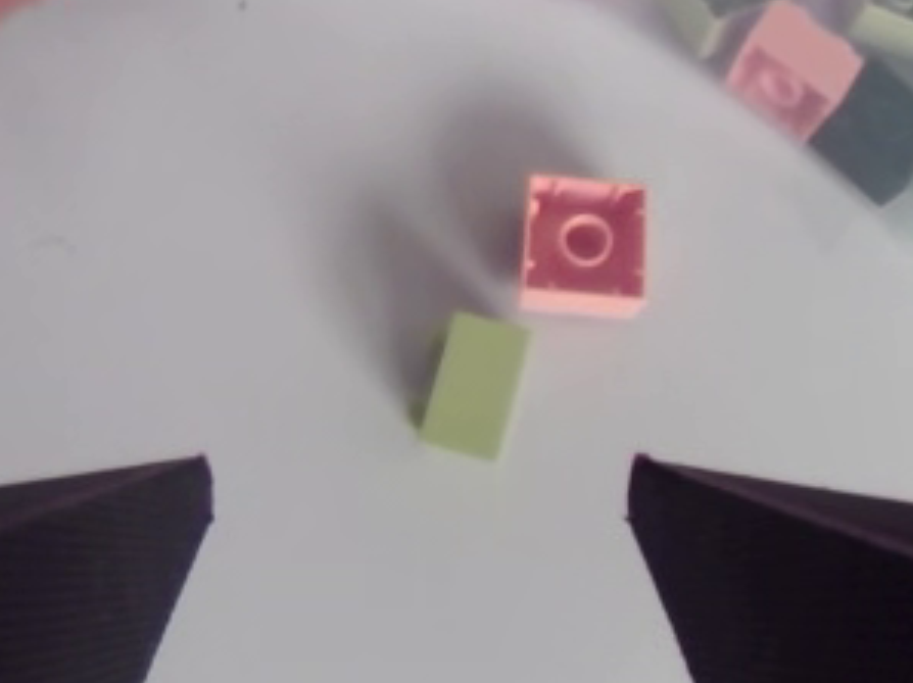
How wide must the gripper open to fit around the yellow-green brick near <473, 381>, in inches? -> 0.7 in.
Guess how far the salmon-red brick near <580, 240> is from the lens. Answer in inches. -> 6.8 in.
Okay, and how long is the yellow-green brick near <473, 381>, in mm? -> 31 mm.
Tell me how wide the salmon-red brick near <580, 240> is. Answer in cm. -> 3.1 cm.
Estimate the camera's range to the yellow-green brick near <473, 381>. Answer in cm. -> 15.4 cm.
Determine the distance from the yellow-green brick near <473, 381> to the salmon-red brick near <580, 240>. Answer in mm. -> 48 mm.
